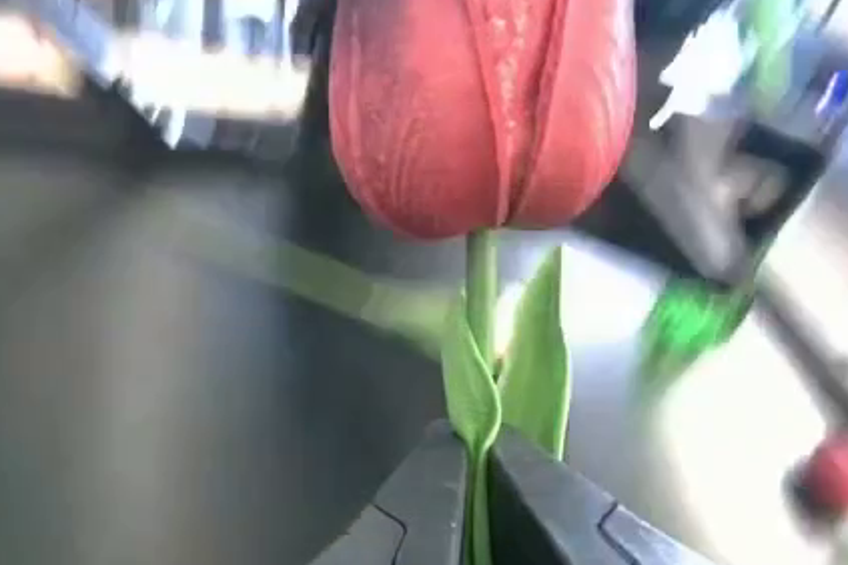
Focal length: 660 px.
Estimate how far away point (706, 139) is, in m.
0.222
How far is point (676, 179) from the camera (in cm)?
21.3
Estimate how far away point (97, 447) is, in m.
0.325
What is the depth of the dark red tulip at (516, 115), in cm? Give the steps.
True size ≈ 4.8 cm
Edges: (329, 115), (632, 115)
Size in pixels = 632 - 329 = 303 px
Distance = focal length * true size / size in pixels = 660 * 4.8 / 303 = 10.5 cm
